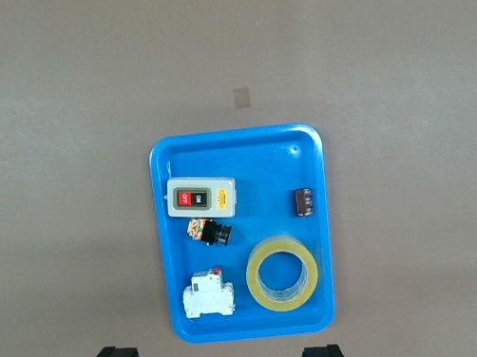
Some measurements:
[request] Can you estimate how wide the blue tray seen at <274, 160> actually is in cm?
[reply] 26.0cm
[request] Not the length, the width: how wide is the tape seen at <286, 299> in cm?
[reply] 10.9cm
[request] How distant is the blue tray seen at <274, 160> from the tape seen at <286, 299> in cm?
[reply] 21.9cm
